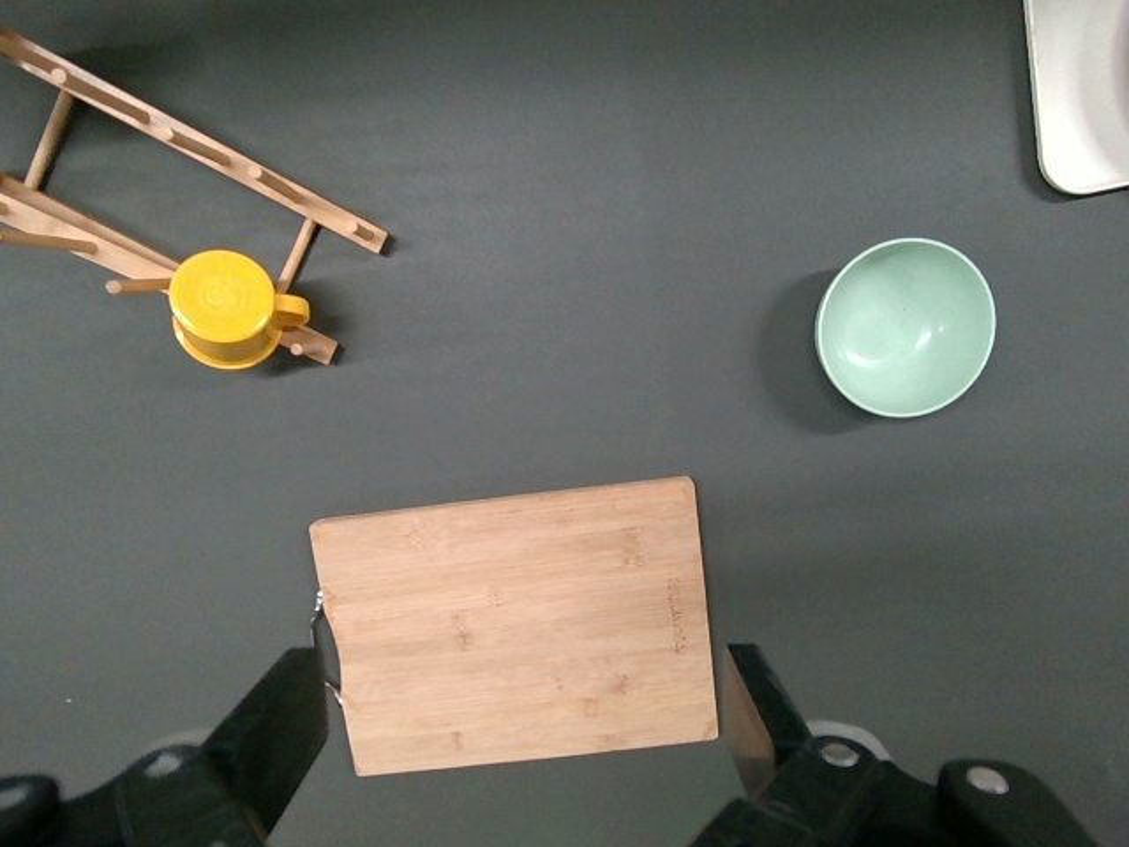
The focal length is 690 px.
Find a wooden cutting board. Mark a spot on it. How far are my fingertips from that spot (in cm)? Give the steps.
Where the fingertips would meet: at (526, 689), depth: about 16.4 cm
Wooden cutting board: at (512, 627), depth: about 59.4 cm
Forward = object depth - fingertip depth = 59.4 - 16.4 = 43.0 cm
Right of the fingertips: about -4.0 cm
Down from the fingertips: about 10.8 cm
Total distance = sqrt(forward^2 + right^2 + down^2) = sqrt(43.0^2 + (-4.0)^2 + 10.8^2) = 44.5 cm
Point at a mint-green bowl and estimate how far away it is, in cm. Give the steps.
Location: (907, 316)
Opposite edges: (842, 392), (970, 264)
Span in the image = sqrt((970 - 842)^2 + (392 - 264)^2) = 181 px
True span: about 13.2 cm
Depth = focal length * true span / span in the image = 690 * 13.2 / 181 = 50.3 cm
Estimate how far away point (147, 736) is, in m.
0.626
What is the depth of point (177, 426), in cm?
58.7
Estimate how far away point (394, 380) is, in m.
0.579
